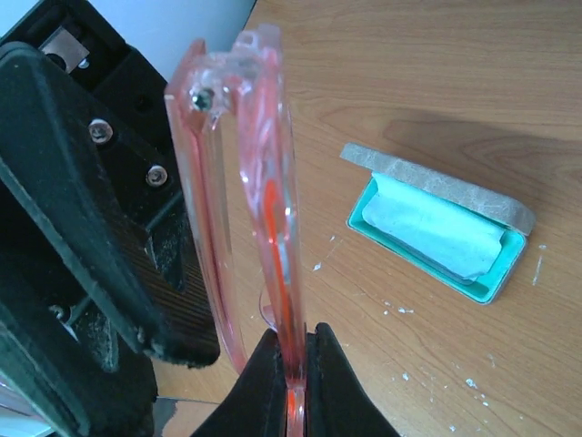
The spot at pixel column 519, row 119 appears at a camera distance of 316 mm.
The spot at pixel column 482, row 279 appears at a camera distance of 301 mm.
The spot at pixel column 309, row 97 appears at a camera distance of 508 mm.
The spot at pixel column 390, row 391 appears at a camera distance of 329 mm.
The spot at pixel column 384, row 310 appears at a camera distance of 353 mm.
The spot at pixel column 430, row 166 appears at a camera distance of 361 mm.
